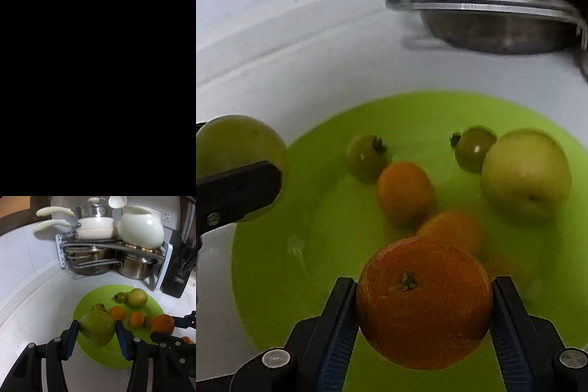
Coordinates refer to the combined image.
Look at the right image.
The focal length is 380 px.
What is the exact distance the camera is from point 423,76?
0.331m

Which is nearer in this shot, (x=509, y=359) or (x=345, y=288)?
(x=509, y=359)

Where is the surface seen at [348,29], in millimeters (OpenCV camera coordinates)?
(-56, -200, 426)

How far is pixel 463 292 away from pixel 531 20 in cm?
28.9

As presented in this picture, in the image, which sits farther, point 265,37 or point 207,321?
point 265,37

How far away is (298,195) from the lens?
0.787 feet

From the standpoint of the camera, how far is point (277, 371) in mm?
73

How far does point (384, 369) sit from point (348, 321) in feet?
0.243

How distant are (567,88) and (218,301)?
0.309 metres

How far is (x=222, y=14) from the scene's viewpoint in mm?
378

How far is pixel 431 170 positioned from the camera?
0.802ft

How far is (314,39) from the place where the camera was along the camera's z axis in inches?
16.75

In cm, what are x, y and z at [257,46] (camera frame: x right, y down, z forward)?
(-16.3, -17.6, 40.9)

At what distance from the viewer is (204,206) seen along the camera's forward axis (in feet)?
0.387

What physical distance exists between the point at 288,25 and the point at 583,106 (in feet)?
1.108

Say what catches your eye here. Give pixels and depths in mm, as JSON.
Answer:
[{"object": "big orange", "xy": [424, 306], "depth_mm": 96}]

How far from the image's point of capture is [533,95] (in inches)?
11.41

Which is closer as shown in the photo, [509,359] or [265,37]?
[509,359]
